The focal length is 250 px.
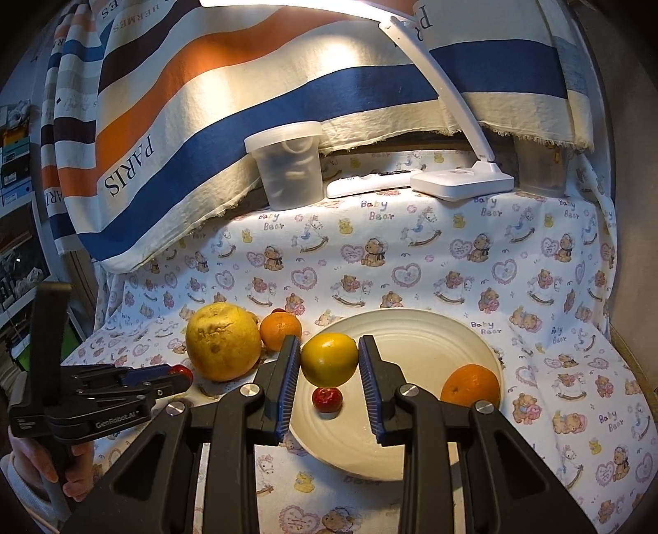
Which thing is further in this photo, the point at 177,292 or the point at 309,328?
the point at 177,292

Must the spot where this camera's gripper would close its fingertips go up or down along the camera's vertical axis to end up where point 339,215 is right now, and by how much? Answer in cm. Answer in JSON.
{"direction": "up", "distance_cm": 10.7}

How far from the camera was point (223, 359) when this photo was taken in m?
0.223

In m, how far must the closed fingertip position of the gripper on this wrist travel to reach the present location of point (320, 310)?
0.210

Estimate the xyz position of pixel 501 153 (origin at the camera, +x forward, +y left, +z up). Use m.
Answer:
(0.263, -0.244, 0.175)

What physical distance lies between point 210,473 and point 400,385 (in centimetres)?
6.7

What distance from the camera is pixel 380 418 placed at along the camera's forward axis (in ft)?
0.228

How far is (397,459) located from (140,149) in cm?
48.5

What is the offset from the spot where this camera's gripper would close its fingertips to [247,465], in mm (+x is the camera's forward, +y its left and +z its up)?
(-81, 22, -11)

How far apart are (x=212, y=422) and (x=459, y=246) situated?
0.289 metres

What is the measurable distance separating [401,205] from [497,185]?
0.408 ft

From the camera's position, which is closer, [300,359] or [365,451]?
[300,359]

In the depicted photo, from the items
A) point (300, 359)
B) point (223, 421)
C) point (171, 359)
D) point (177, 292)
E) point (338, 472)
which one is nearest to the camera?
point (223, 421)

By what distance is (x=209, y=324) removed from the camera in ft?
0.747

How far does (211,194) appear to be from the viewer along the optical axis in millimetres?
288

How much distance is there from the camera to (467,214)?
247 mm

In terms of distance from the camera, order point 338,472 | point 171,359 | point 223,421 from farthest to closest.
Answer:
point 171,359 > point 338,472 > point 223,421

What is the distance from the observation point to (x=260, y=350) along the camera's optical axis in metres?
0.265

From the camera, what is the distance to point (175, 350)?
31.0 centimetres

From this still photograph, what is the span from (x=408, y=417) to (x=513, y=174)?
1.175ft

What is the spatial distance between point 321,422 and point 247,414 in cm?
14.5

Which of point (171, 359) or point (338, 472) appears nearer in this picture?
point (338, 472)

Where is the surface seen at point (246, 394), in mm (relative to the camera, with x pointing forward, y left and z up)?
(74, 28, -39)

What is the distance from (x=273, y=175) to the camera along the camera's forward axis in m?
0.295

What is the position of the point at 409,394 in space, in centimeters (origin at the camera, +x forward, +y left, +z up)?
(7.4, -2.7, -3.9)

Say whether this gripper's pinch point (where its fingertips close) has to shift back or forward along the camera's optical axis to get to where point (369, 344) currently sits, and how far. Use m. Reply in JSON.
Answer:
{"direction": "back", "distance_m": 0.021}

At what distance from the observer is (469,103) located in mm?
209
